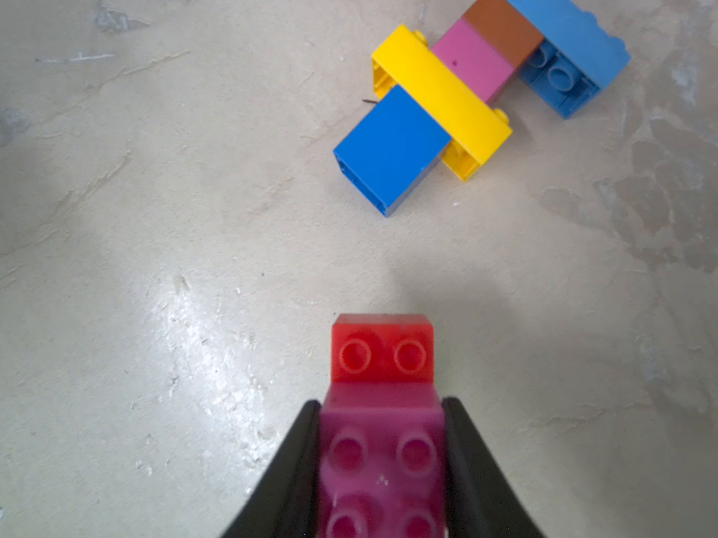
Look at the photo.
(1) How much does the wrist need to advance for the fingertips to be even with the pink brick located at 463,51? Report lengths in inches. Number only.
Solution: 3.9
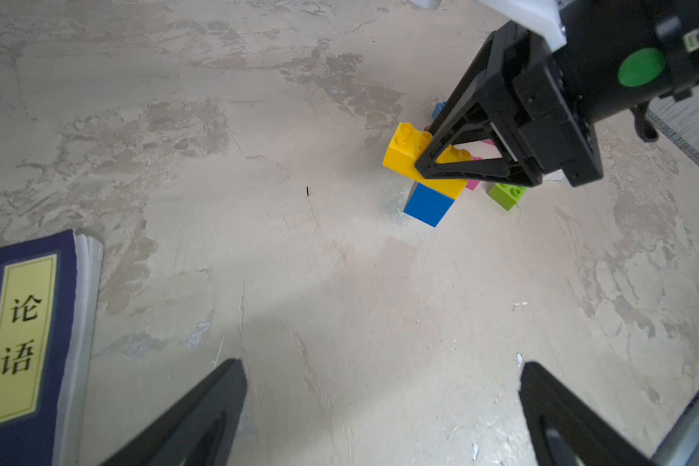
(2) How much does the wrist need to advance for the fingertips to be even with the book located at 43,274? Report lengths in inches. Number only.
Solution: 3.5
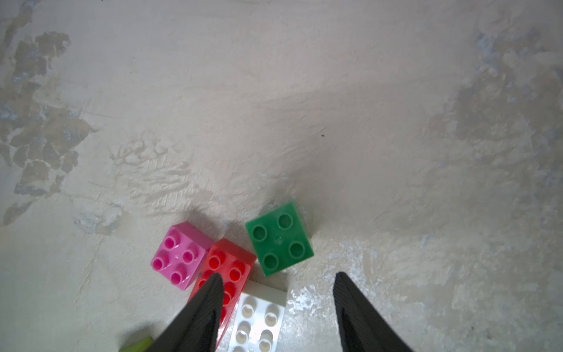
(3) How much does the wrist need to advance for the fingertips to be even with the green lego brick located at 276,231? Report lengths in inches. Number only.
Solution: 1.1
